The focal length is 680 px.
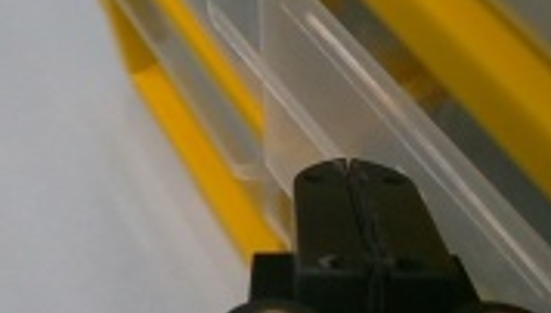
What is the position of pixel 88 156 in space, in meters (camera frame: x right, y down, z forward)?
(-0.094, 0.000, 0.340)

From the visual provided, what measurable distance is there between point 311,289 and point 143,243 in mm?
243

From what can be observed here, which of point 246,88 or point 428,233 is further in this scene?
point 246,88

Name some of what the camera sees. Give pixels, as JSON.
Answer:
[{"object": "clear drawer", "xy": [354, 103]}]

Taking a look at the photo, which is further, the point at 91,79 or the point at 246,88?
the point at 91,79

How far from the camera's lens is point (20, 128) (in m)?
0.35

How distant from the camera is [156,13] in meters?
0.24

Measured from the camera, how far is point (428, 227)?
0.302 ft

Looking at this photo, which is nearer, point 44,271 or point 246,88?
point 246,88

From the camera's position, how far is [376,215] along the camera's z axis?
0.320 ft

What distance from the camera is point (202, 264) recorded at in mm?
308

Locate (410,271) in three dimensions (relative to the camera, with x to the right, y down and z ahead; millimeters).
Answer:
(16, 14, 82)

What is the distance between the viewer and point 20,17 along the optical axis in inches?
15.31

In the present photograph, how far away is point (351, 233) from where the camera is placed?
3.59 inches

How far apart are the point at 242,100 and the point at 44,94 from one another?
192 mm

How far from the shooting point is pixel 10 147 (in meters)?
0.34

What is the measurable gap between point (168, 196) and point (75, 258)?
5.2 cm

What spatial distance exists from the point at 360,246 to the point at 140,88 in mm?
257
